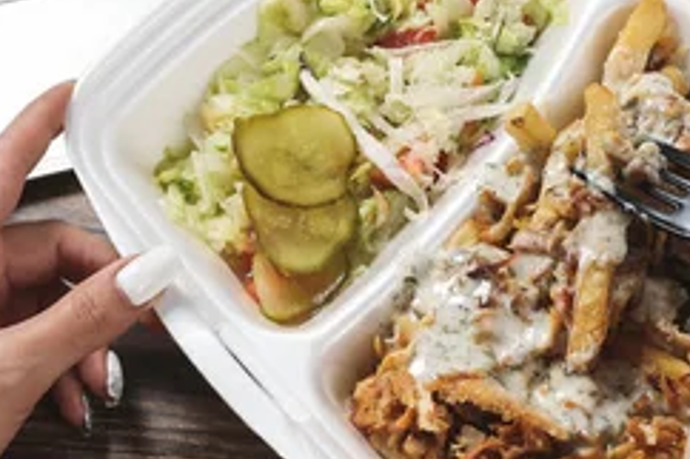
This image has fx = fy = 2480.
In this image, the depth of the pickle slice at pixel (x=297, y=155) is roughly 29.2 inches.
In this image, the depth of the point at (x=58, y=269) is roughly 30.4 inches.
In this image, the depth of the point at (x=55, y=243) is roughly 30.2 inches.
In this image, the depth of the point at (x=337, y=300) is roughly 29.7 inches.
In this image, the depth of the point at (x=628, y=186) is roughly 28.4 inches.
